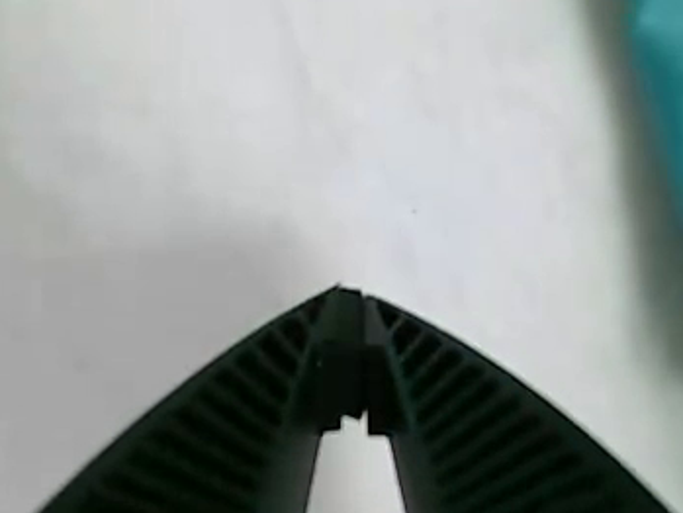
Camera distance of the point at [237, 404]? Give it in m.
0.106 metres
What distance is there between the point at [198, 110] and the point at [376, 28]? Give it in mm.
34 millimetres
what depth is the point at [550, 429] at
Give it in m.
0.099 metres
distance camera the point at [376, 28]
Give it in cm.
14.9 centimetres
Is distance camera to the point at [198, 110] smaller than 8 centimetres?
no
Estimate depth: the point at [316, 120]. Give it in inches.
6.0 inches
